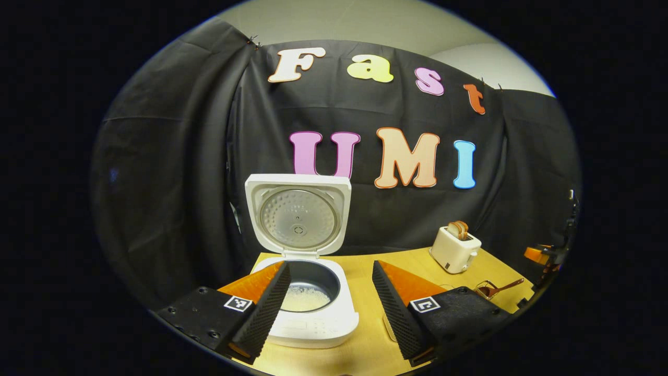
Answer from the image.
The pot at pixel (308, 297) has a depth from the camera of 37cm.
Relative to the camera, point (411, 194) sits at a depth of 71cm.
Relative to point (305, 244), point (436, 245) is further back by 21cm.
